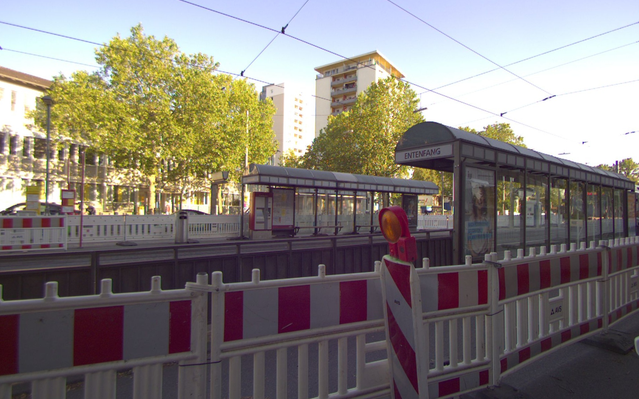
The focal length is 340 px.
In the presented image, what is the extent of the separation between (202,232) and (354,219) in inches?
332

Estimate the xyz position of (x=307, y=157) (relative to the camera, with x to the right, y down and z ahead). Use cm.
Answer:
(-186, -636, 5371)

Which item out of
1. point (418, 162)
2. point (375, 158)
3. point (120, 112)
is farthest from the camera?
point (375, 158)

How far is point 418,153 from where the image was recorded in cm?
734

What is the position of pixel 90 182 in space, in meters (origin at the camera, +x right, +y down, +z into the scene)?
(-24.43, -1.79, 36.55)

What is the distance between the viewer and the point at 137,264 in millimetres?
8625

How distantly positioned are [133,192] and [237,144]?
48.1ft

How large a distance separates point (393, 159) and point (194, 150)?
95.6 feet

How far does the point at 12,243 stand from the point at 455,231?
1115cm

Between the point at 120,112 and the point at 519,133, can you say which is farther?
the point at 519,133

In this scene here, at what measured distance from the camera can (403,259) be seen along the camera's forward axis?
5702 mm

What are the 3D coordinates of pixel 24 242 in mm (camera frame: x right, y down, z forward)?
(-8027, 1132, 9311)

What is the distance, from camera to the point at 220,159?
3283 centimetres

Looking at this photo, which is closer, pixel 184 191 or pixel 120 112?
pixel 120 112

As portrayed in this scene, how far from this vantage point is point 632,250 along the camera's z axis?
4609 millimetres

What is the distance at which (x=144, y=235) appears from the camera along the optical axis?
41.7 feet

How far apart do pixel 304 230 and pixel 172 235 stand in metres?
6.18

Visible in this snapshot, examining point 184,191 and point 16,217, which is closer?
point 16,217

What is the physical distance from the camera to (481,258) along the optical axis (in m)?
7.11

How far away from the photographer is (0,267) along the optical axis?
8685 millimetres

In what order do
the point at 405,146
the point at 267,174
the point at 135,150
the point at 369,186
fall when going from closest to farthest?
the point at 405,146, the point at 267,174, the point at 369,186, the point at 135,150

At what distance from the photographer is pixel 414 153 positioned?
24.2ft

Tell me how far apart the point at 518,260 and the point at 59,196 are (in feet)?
60.0
